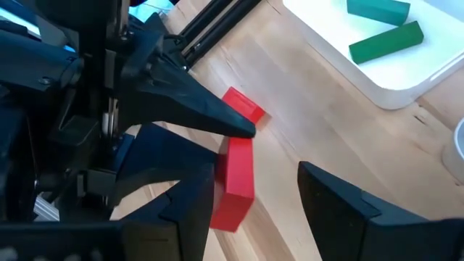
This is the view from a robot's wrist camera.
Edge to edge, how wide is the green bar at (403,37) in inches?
roughly 1.1 inches
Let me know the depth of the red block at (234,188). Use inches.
4.4 inches, roughly.
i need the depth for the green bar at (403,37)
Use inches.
It's 10.9 inches away.
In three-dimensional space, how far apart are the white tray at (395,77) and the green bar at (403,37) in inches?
approx 1.8 inches
